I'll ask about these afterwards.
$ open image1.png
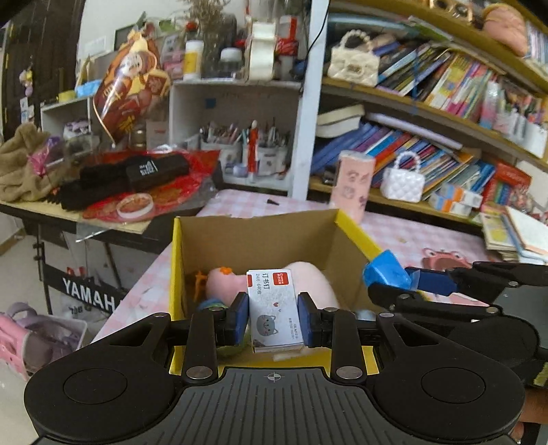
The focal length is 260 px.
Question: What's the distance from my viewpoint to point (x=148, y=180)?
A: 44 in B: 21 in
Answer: B: 21 in

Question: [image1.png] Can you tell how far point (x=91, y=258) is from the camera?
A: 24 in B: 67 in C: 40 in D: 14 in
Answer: C: 40 in

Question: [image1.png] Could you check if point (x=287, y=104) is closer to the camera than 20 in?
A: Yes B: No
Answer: B: No

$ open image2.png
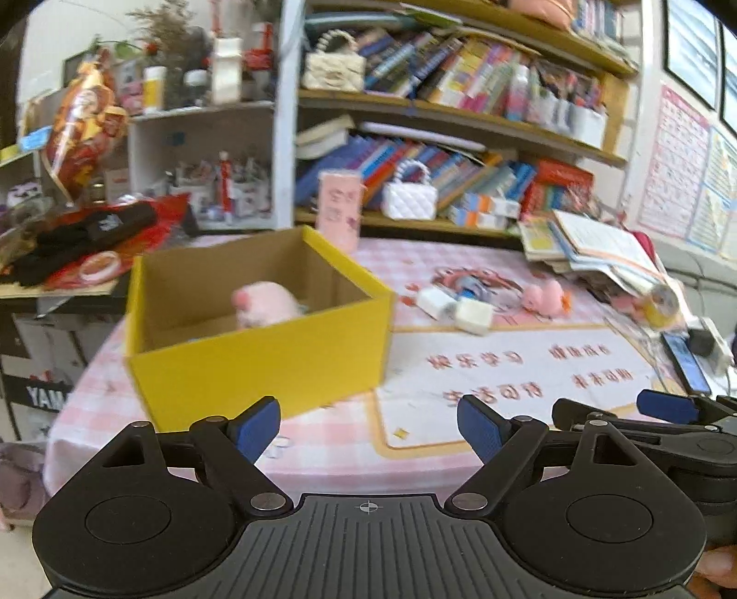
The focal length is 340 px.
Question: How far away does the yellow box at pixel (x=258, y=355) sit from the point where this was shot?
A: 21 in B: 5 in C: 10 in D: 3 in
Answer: C: 10 in

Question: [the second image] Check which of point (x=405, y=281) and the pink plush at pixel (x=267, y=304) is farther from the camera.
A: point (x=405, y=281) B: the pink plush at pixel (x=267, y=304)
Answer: A: point (x=405, y=281)

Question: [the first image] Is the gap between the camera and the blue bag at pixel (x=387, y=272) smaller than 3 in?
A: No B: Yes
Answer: A: No

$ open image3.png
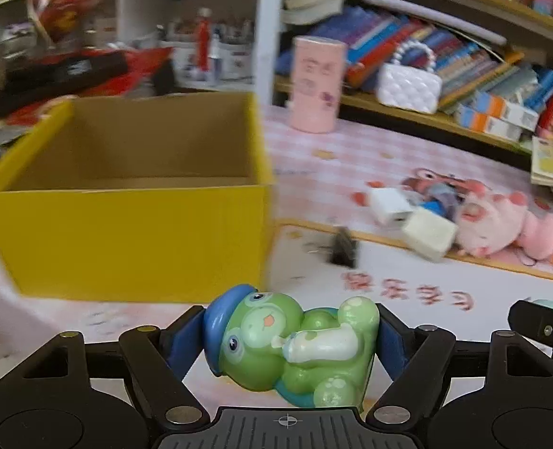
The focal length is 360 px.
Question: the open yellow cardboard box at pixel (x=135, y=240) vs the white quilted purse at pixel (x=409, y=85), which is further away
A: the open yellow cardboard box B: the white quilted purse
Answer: B: the white quilted purse

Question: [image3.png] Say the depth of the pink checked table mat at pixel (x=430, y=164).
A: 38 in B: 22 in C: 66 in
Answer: B: 22 in

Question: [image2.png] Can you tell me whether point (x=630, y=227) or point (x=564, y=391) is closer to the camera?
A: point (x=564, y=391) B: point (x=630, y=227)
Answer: A: point (x=564, y=391)

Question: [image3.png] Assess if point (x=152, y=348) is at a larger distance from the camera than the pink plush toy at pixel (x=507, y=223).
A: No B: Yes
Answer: A: No

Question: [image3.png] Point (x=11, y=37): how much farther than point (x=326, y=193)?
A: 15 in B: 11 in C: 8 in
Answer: A: 15 in

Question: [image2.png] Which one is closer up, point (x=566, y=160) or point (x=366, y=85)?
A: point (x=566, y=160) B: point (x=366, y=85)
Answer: B: point (x=366, y=85)

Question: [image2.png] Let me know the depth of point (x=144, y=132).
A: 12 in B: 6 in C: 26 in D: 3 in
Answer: C: 26 in

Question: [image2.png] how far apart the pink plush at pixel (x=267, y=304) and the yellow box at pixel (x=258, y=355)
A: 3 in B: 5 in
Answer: B: 5 in

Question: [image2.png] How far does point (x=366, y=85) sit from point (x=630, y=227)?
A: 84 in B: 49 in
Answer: B: 49 in

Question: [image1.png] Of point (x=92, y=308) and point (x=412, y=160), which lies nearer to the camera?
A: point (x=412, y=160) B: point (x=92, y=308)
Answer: A: point (x=412, y=160)

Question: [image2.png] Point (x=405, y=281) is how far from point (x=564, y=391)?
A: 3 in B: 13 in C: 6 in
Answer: B: 13 in

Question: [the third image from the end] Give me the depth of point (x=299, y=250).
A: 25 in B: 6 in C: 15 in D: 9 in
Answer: C: 15 in

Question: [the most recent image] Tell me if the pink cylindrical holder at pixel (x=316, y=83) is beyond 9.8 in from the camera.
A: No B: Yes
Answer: B: Yes

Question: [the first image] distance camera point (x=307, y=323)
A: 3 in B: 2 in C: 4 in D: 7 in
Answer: C: 4 in

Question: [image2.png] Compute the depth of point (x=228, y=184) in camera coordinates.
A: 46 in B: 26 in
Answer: B: 26 in

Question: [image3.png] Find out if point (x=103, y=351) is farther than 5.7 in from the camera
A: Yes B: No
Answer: B: No

